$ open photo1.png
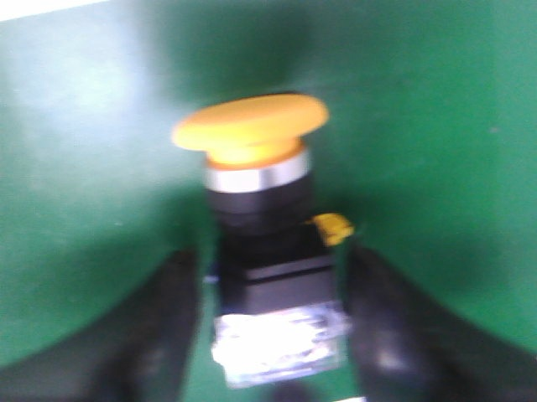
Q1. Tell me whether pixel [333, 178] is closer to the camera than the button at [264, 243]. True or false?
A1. False.

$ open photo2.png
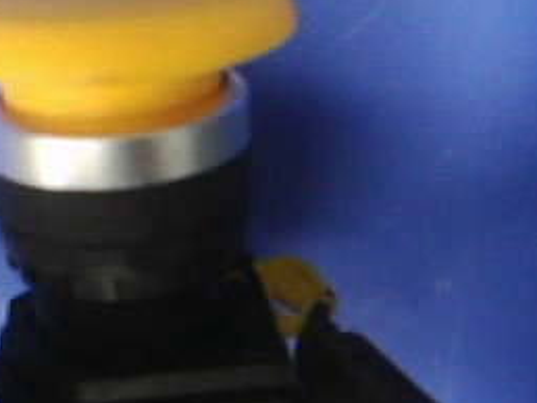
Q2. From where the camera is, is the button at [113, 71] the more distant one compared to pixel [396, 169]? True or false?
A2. False.

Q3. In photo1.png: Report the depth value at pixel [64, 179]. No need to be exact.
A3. 129 mm.

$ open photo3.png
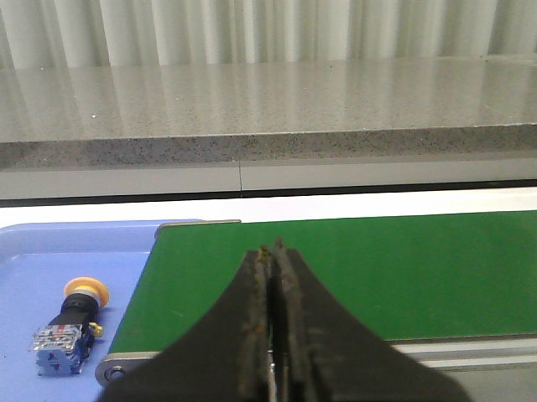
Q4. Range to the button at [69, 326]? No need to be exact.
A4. 323 mm.

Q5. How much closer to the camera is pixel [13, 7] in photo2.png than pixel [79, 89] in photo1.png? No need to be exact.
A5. 21 mm.

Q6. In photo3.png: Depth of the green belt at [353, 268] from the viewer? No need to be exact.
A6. 318 mm.

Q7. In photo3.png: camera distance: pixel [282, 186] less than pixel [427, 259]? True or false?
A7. False.

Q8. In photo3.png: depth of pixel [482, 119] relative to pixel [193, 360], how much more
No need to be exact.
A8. 502 mm.

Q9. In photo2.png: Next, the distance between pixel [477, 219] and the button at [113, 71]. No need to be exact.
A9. 59 mm.

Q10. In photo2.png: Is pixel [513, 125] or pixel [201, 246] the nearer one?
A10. Pixel [201, 246].

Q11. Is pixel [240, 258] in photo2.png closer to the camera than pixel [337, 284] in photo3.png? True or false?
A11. True.

